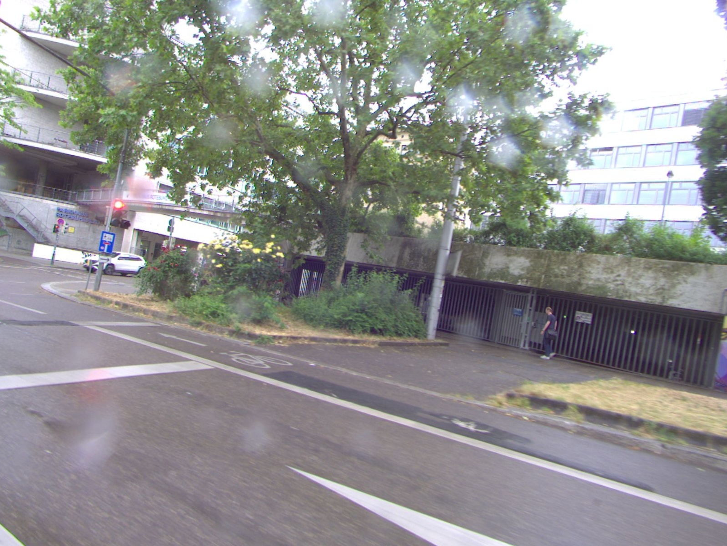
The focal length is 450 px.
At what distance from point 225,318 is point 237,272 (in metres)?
1.37

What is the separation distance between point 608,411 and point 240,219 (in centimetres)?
1810

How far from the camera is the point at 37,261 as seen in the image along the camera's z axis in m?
31.4

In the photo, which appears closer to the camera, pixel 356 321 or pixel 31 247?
pixel 356 321

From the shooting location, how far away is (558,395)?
7706mm

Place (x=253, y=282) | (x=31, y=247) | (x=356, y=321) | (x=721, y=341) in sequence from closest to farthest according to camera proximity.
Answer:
(x=253, y=282) < (x=356, y=321) < (x=721, y=341) < (x=31, y=247)

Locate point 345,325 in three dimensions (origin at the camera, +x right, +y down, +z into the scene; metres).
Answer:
(-0.55, 1.47, 13.07)

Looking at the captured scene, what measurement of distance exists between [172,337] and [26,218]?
3750cm

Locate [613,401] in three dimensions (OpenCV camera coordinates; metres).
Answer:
(4.23, 2.09, 7.67)

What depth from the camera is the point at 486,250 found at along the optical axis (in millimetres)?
19872

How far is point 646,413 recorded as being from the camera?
7097mm

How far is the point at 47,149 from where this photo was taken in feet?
119

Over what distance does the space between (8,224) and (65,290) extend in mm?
29568

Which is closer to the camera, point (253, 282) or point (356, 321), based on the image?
point (253, 282)

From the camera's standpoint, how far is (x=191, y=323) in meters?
10.9

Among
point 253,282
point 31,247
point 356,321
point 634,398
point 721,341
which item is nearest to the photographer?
point 634,398

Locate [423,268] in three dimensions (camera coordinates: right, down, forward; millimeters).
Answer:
(2846, -190, 21482)

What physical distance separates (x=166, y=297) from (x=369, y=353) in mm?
7143

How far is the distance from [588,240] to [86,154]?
37957 millimetres

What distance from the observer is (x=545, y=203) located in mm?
12966

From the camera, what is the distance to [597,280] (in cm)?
1697

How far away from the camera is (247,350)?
8.83m

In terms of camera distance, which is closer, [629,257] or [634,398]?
[634,398]
